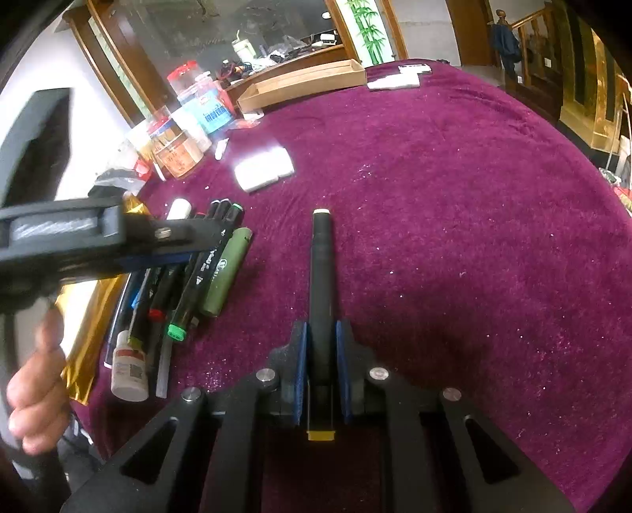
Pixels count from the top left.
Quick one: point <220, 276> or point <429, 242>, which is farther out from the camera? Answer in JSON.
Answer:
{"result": "point <220, 276>"}
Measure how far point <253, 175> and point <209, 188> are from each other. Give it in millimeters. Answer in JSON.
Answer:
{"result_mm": 133}
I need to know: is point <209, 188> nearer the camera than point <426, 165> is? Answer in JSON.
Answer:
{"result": false}
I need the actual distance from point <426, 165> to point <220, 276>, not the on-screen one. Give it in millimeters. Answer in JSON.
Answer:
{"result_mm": 197}
